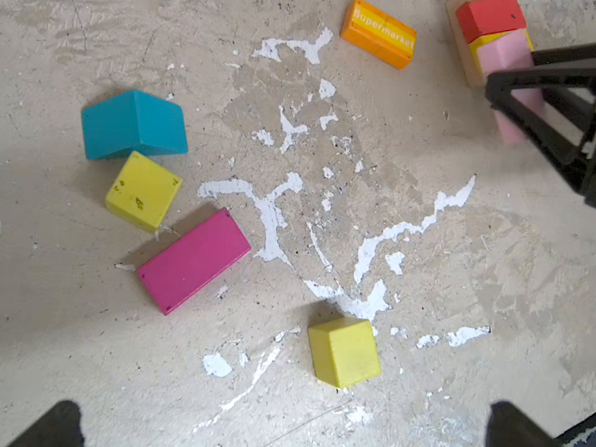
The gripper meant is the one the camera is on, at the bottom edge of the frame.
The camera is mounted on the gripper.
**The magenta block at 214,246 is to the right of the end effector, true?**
no

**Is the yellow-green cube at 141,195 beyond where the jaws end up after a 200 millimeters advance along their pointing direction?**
no

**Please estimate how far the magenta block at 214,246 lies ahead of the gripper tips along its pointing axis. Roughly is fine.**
140 millimeters in the pointing direction.

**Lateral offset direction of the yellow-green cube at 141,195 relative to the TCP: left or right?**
Going by the photo, left.

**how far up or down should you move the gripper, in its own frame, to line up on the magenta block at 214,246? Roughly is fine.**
It's 45 millimeters down.

